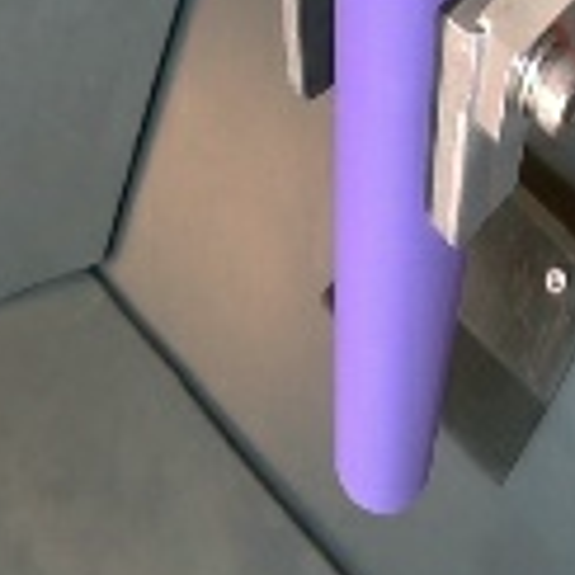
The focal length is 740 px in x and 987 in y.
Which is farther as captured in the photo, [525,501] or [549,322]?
[525,501]

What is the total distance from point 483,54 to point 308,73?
0.175 ft

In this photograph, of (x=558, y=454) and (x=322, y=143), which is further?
(x=322, y=143)

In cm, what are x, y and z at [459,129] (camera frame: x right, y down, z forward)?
(2.8, -1.9, 11.8)

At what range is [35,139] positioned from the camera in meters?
0.499

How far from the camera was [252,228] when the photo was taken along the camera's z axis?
46.8cm

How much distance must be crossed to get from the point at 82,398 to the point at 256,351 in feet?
0.420

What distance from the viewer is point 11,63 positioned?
47.8 centimetres

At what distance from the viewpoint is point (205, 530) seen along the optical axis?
0.474 metres

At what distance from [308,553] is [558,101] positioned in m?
0.387

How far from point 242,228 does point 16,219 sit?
0.540 feet

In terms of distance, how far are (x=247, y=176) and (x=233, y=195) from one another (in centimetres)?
1.5

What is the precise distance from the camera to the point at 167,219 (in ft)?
1.664

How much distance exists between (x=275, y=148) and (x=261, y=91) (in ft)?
0.089

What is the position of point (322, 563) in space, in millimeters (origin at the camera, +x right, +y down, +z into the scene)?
(23, 127, 456)

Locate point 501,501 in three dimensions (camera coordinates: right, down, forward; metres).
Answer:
(0.117, 0.088, 0.394)

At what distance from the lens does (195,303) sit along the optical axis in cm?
50.3

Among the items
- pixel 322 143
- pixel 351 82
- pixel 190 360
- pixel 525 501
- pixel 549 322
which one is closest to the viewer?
pixel 351 82

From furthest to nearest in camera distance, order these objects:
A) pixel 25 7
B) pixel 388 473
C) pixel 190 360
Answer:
pixel 190 360 → pixel 25 7 → pixel 388 473

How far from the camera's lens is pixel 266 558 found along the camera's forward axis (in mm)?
462

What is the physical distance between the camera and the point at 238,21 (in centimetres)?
45.2

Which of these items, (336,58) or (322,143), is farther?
(322,143)

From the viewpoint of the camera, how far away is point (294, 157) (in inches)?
17.41
